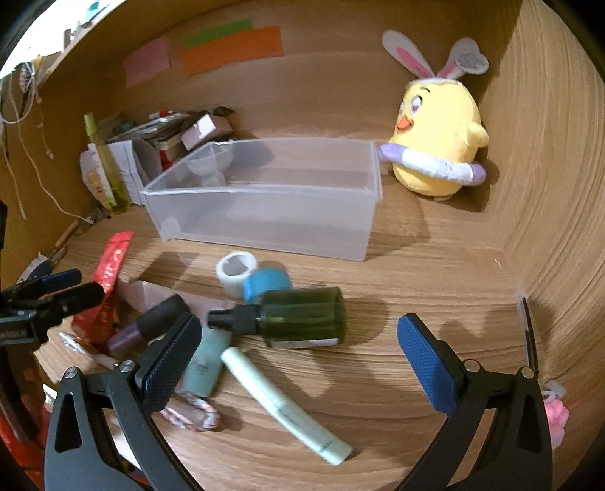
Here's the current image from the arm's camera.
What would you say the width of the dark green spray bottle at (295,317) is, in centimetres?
My estimate is 3.8 centimetres.
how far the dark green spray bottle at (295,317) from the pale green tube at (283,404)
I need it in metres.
Looks like 0.055 metres.
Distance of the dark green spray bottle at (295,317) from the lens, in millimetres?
Looks like 139 millimetres.
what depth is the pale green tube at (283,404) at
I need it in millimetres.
About 118 millimetres.
